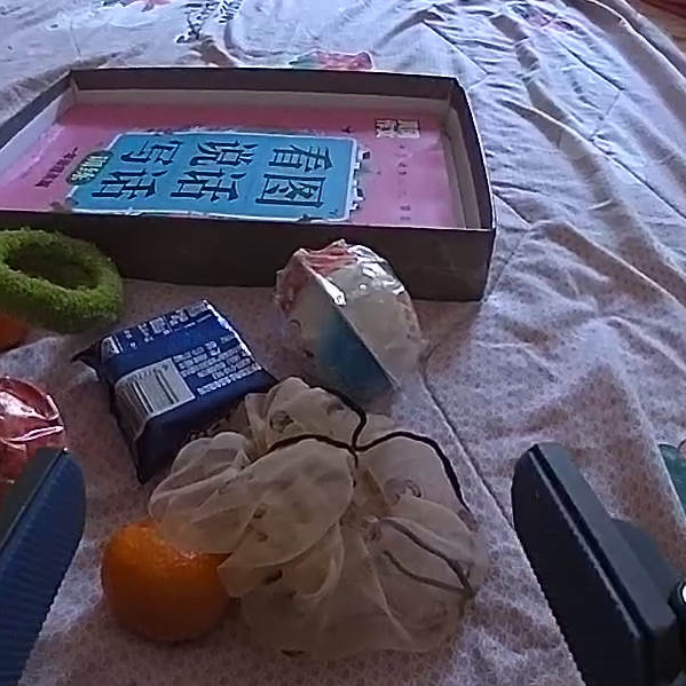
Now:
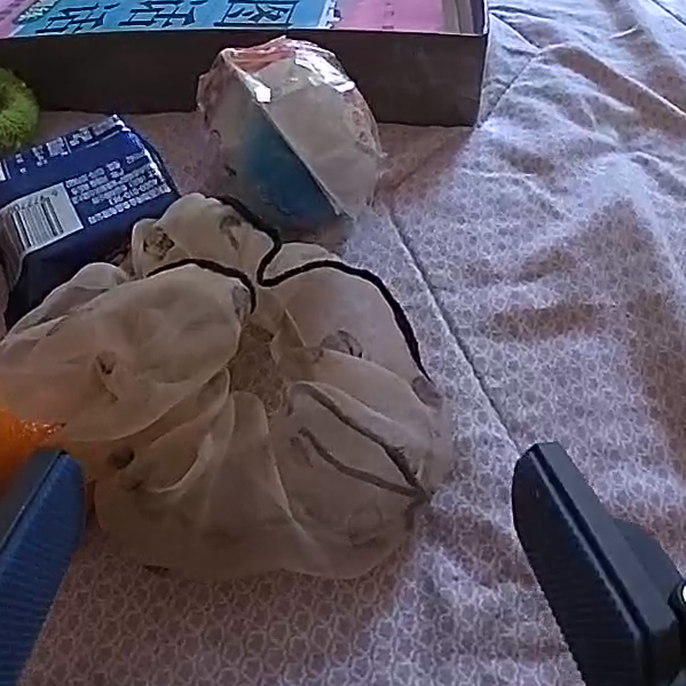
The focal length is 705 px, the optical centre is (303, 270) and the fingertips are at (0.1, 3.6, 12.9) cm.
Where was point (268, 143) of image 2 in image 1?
[343, 338]
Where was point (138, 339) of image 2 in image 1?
[287, 497]
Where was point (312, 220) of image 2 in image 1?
[372, 392]
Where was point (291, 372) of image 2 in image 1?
[374, 510]
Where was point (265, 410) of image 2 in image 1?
[362, 538]
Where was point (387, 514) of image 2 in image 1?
[446, 606]
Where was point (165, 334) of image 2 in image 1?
[307, 494]
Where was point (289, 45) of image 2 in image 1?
[349, 250]
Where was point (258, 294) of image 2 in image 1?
[356, 459]
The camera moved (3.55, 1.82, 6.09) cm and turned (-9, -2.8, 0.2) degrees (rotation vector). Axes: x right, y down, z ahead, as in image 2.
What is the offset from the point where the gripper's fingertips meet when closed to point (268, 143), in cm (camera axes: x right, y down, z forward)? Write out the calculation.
Same point in image 1: (343, 338)
Lens distortion: small
With the camera's turn undone = (343, 338) rotated by (9, 2.8, -0.2) degrees = (378, 227)
Parallax in x = 378 − 268 = 110 px
Pixels from centre = 378 − 303 = 75 px
Depth = (focal length × move right − pixels from centre × move ahead) / parallax = (705 × 3.55 − 75 × 6.09) / 110 = (2502.75 − 456.75) / 110 = 2046 / 110 = 18.6 cm
Right of the camera = (x − centre x) × depth / focal length = (268 − 303) × 18.6 / 705 = -0.9 cm
Down from the camera = (y − centre y) × depth / focal length = (143 − 270) × 18.6 / 705 = -3.4 cm
From the fingertips = (right, down, depth) − fingertips = (-0.9, -3.4, 18.6) − (0.1, 3.6, 12.9) = (-1.0, -7.0, 5.7) cm
Would closing now pinch that exact spot? no
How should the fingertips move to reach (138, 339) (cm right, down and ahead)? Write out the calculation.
Same point in image 1: (287, 497)
Lens distortion: small
With the camera's turn undone = (287, 497) rotated by (9, 2.8, -0.2) degrees = (322, 380)
Parallax in x = 322 − 138 = 184 px
Pixels from centre = 322 − 303 = 19 px
Depth = (focal length × move right − pixels from centre × move ahead) / parallax = (705 × 3.55 − 19 × 6.09) / 184 = (2502.75 − 115.71) / 184 = 2387.04 / 184 = 13.0 cm
Right of the camera = (x − centre x) × depth / focal length = (138 − 303) × 13.0 / 705 = -3.0 cm
Down from the camera = (y − centre y) × depth / focal length = (339 − 270) × 13.0 / 705 = 1.3 cm
From the fingertips = (right, down, depth) − fingertips = (-3.0, 1.3, 13.0) − (0.1, 3.6, 12.9) = (-3.1, -2.3, 0.1) cm
Would closing now pinch that exact spot? no
